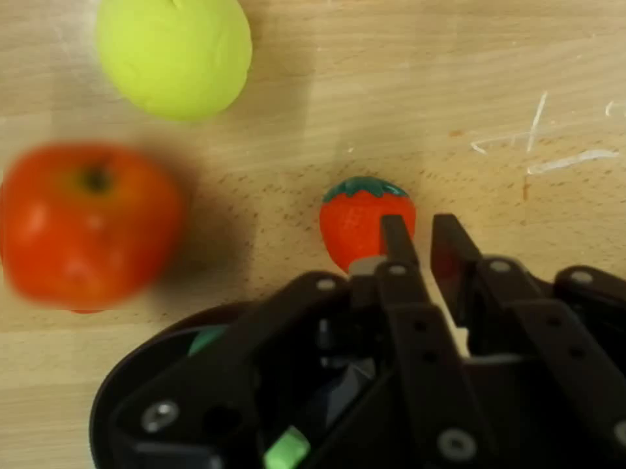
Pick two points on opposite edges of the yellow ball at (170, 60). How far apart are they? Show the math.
Physical size ≈ 5.8 cm
Edges: (100, 60), (250, 60)
Size in pixels = 250 - 100 = 150 px
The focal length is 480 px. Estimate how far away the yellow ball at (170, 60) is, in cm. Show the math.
Depth = focal length * physical size / size in pixels = 480 * 5.8 / 150 = 18.6 cm
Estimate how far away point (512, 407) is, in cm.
8.1
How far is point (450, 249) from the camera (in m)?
0.145
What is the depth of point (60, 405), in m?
0.318
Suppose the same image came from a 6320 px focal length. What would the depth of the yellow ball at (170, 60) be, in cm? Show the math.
Depth = focal length * physical size / size in pixels = 6320 * 5.8 / 150 = 244.4 cm
